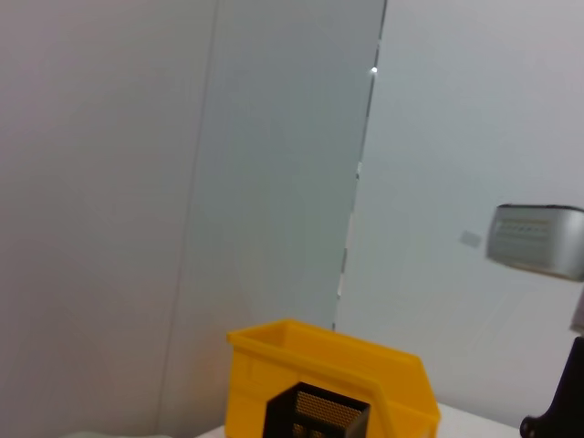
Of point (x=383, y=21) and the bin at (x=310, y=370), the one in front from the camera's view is the bin at (x=310, y=370).
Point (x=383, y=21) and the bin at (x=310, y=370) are 61.8 centimetres apart.
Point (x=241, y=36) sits 64.5 centimetres from the camera.
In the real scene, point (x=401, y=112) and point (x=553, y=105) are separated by 22.3 centimetres, point to point.
